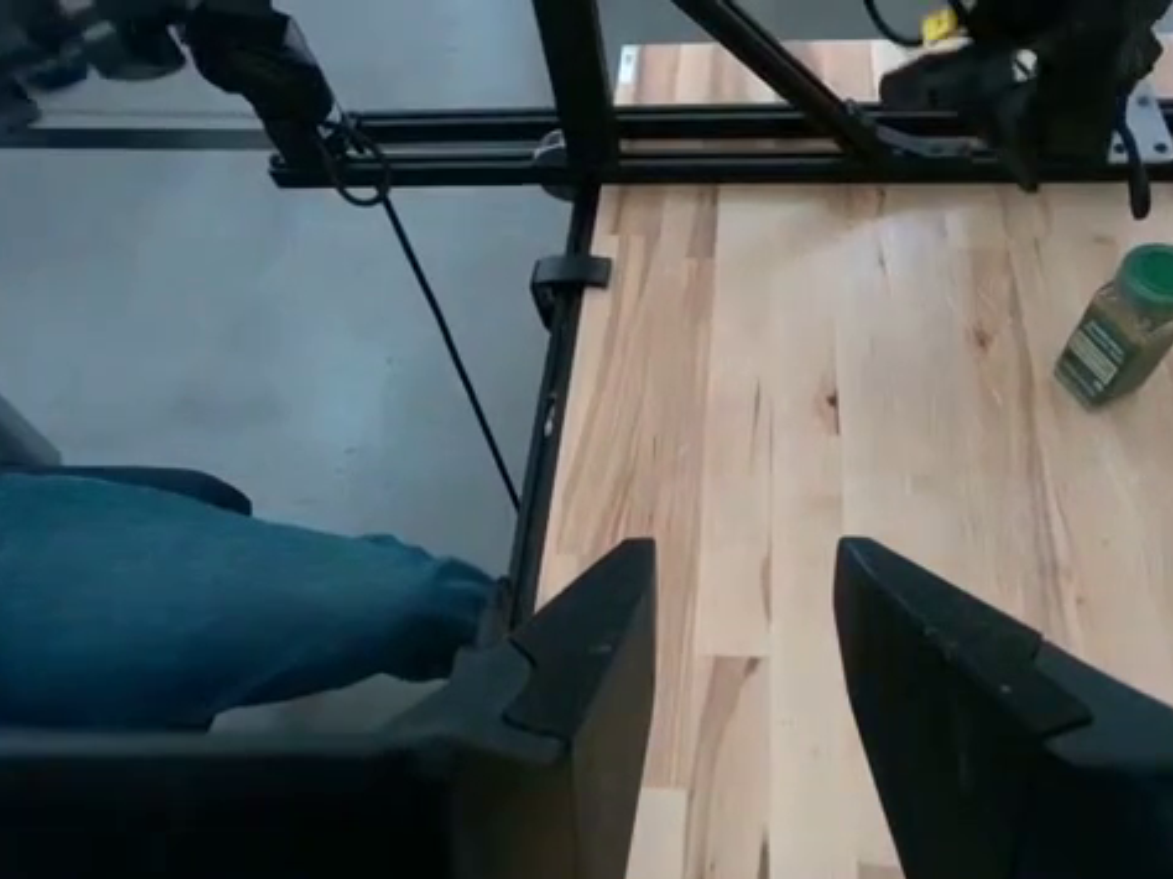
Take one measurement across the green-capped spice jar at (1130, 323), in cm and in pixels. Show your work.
True size ≈ 4.9 cm
Endpoints: (1094, 296), (1166, 349)
Size in the image = √((1166 − 1094)² + (349 − 296)²) = 89 px
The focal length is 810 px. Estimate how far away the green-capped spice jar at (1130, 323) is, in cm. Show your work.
Distance = focal length × true size / size in the image = 810 × 4.9 / 89 = 44.6 cm
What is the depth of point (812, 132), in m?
0.649
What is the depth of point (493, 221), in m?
1.649
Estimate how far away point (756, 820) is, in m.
0.417
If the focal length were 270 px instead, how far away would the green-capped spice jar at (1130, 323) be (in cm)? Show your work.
Distance = focal length × true size / size in the image = 270 × 4.9 / 89 = 14.9 cm
